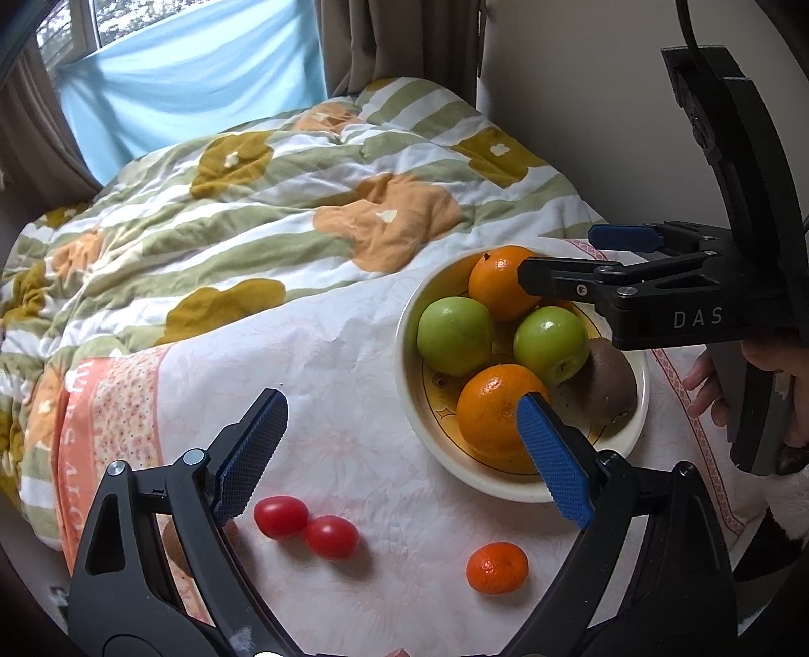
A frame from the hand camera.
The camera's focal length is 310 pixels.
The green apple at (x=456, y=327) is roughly 5.0 cm across.
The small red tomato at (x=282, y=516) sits 14.8 cm from the camera.
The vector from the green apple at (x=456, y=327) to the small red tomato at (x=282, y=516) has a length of 16.3 cm.
